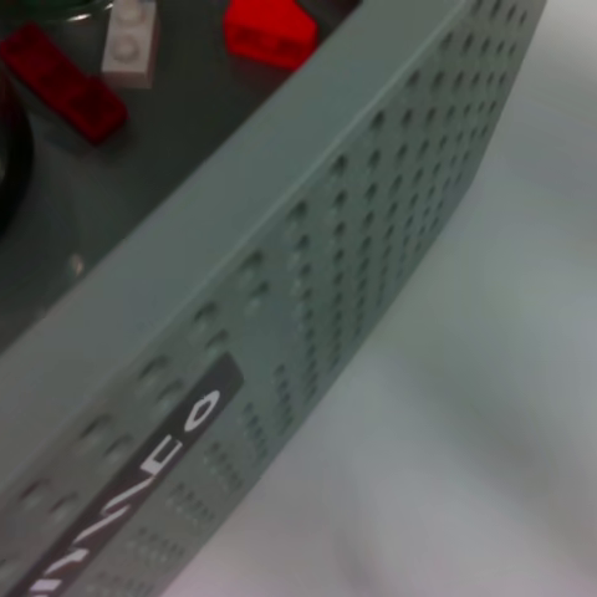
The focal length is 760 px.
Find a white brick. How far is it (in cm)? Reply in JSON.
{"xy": [131, 36], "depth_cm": 27.4}
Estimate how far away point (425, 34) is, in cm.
9.3
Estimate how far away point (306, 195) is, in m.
0.11
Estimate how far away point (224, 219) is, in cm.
8.2
